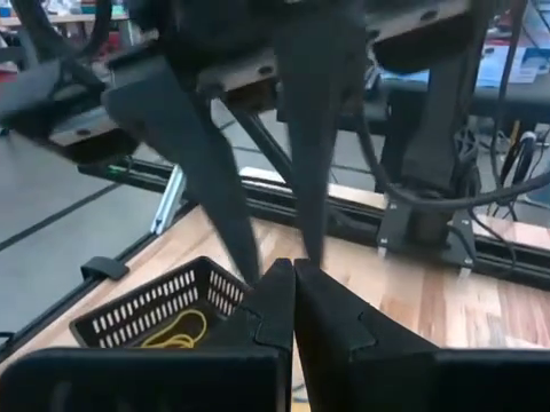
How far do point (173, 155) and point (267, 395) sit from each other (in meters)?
0.104

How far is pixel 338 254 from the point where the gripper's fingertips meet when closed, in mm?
428

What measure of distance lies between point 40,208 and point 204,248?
199.8 cm

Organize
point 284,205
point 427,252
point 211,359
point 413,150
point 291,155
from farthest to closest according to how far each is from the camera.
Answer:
point 284,205 > point 427,252 > point 413,150 > point 291,155 > point 211,359

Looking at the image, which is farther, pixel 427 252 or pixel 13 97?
pixel 427 252

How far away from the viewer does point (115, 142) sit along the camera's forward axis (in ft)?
0.536

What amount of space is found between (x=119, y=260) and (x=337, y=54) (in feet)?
1.474

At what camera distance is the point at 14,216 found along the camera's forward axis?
198.4cm

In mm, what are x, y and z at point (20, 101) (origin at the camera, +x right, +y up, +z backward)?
(-94, 39, -132)

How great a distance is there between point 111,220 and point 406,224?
72.44 inches

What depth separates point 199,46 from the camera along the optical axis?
0.414 ft

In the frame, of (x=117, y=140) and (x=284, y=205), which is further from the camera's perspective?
(x=284, y=205)

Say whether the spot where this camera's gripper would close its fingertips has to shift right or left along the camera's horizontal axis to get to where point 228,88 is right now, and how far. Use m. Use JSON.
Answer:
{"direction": "left", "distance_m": 0.024}

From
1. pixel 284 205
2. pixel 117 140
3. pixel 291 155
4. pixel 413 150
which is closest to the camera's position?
pixel 291 155

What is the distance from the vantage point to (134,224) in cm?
198.9

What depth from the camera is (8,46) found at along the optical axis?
9.379 feet

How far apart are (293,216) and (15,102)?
1.513 ft

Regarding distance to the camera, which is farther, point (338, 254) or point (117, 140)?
point (338, 254)

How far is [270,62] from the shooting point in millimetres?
134

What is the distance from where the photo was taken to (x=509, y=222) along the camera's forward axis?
615 millimetres

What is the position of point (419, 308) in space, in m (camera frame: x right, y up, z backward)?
(0.170, -0.121, -0.442)

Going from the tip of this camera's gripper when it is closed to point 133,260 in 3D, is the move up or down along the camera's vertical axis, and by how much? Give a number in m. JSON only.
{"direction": "down", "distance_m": 0.053}

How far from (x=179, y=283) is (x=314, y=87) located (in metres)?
0.326

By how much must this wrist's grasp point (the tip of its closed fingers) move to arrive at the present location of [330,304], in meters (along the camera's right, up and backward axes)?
(0.006, -0.001, 0.034)

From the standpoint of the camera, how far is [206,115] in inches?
5.19

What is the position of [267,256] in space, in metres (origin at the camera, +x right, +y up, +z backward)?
(-0.011, -0.070, -0.512)

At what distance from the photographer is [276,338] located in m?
0.061
